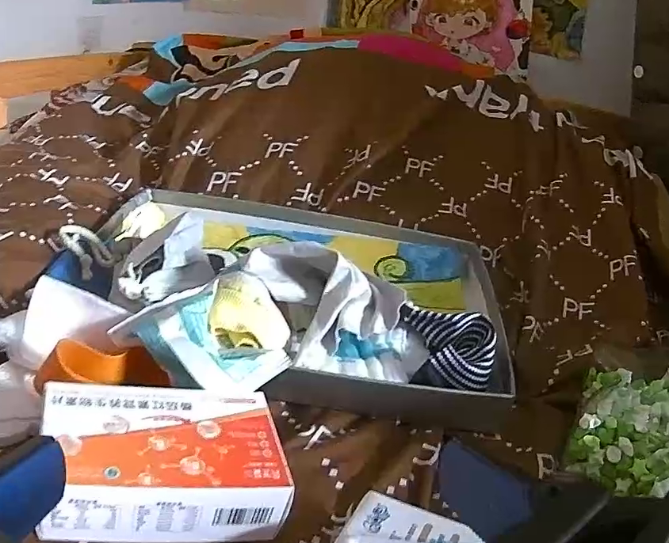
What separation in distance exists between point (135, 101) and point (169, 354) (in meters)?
0.680

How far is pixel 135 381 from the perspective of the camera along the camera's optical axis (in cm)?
34.2

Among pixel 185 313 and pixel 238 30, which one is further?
pixel 238 30

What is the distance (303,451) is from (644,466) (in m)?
0.210

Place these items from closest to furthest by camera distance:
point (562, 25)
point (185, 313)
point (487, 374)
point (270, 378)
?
point (185, 313)
point (270, 378)
point (487, 374)
point (562, 25)

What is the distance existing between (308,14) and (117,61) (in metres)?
0.396

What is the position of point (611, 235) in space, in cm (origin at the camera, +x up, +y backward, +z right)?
(4.1, -59.0, 30.3)

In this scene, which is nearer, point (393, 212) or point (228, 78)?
point (393, 212)

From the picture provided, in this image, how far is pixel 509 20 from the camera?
3.476 feet

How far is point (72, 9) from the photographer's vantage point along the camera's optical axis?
1.196 meters

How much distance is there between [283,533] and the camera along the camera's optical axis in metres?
0.293

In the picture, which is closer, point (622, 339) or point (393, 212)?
point (622, 339)

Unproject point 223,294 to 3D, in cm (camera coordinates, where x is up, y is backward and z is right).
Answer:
(-1.5, -37.1, -7.0)

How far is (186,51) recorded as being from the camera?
102.8cm

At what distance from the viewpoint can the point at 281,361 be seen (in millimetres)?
344

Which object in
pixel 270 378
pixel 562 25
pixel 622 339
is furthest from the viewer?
pixel 562 25

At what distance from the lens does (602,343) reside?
17.68 inches

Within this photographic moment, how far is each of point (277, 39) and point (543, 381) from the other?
0.886m

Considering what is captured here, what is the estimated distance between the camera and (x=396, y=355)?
41.1cm

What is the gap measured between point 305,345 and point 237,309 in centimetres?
5.1

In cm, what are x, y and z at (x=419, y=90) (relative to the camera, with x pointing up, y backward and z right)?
(23.9, -75.2, 11.7)

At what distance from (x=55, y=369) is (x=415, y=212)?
1.417ft

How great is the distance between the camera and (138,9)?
1.176 m
